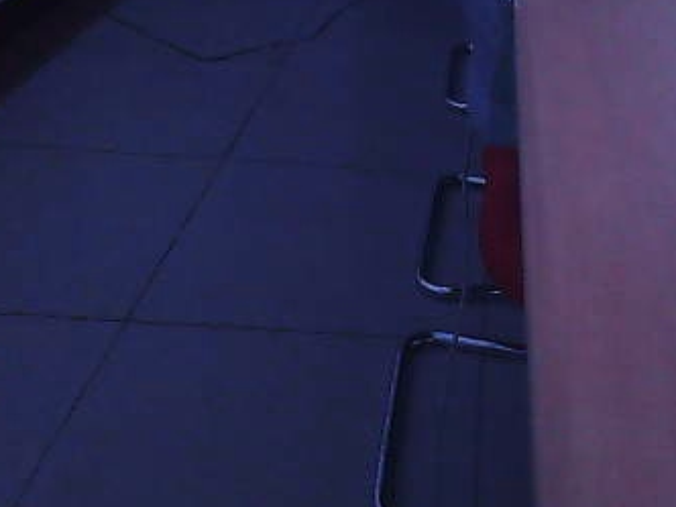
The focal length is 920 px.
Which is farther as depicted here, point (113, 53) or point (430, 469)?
point (113, 53)

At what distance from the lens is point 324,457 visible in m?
1.497

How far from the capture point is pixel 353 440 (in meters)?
1.522

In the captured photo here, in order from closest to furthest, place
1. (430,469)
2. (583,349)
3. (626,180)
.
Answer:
(583,349), (626,180), (430,469)

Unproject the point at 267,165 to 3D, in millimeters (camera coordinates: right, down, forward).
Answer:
(-172, -218, 2333)

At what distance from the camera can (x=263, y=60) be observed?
2.935m

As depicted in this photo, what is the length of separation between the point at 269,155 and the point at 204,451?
102.5 centimetres

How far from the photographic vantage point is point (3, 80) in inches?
111.88

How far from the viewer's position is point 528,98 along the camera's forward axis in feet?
1.875

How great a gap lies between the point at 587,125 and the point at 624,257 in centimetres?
15.0

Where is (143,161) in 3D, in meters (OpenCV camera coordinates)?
(-0.473, -0.228, 2.374)

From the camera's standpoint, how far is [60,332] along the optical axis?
1.817 m

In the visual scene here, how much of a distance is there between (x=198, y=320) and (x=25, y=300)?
0.344 m

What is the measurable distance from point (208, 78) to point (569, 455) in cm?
261.8

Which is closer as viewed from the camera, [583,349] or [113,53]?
[583,349]

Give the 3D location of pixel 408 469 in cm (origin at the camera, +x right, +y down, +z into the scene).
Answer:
(11.0, 33.6, 146.2)

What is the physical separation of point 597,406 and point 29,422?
4.704 ft

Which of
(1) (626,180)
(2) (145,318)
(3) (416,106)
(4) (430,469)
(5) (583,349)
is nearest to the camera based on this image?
(5) (583,349)

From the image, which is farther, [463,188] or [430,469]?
[463,188]

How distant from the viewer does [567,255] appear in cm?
41.3

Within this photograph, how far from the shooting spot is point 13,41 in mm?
3129

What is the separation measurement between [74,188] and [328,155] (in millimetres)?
598

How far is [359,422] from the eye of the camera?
5.112 feet
